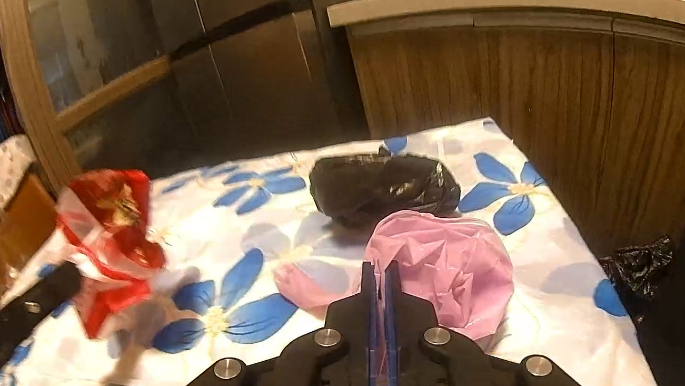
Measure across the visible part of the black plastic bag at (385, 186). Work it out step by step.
Physical span ≈ 9.5 cm
Opposite edges: (312, 197), (452, 177)
Span in the image = √((452 - 312)² + (197 - 177)²) = 141 px
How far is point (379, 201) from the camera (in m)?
0.200
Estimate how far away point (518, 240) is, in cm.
19.8
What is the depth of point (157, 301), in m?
0.187
